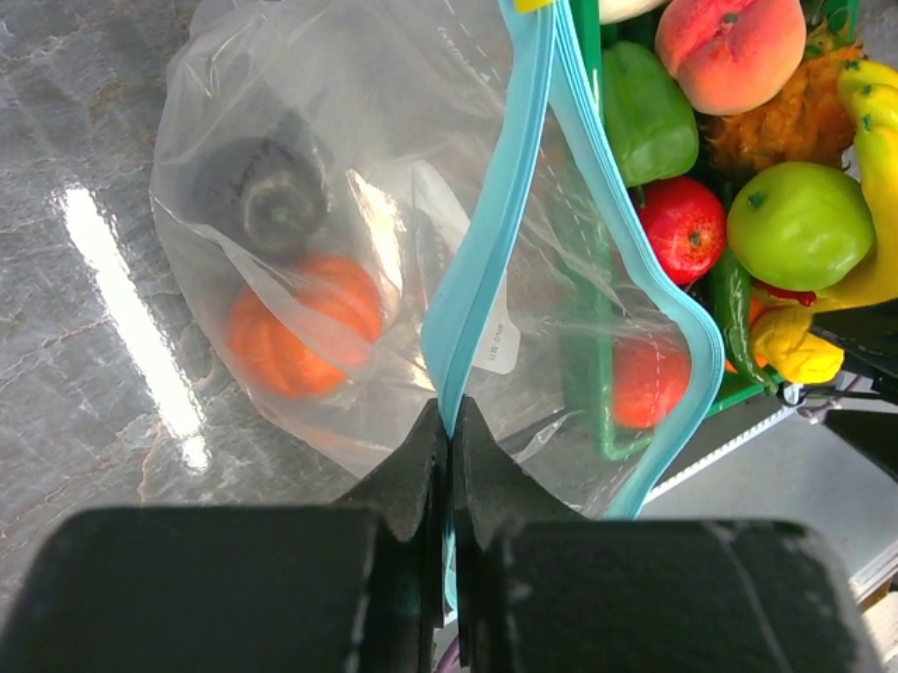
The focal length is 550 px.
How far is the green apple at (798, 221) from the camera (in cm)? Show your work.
Actual size ≈ 7.9 cm
Endpoints: (754, 178), (848, 271)
Size in the image = √((848 − 754)² + (271 − 178)²) = 132 px
Distance = focal length × actual size / size in the image = 550 × 7.9 / 132 = 32.9 cm
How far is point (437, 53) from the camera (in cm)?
31.8
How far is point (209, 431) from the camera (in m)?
0.329
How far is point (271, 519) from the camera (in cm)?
3.4
